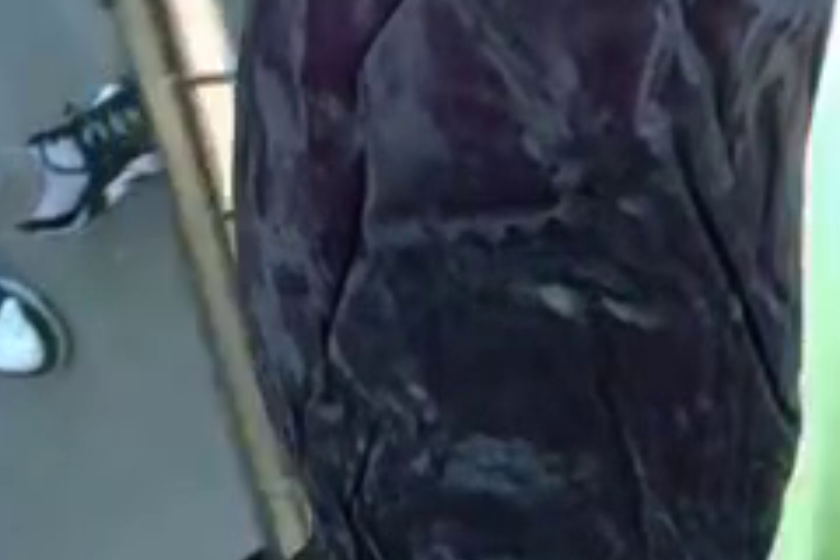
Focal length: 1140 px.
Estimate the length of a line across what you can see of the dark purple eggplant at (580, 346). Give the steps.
Physical size ≈ 3.6 cm
Edges: (252, 331), (797, 356)
Apparent size = √((797 − 252)² + (356 − 331)²) = 546 px
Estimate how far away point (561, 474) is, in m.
0.074
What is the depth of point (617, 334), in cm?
7.2
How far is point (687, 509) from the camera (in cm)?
7.5
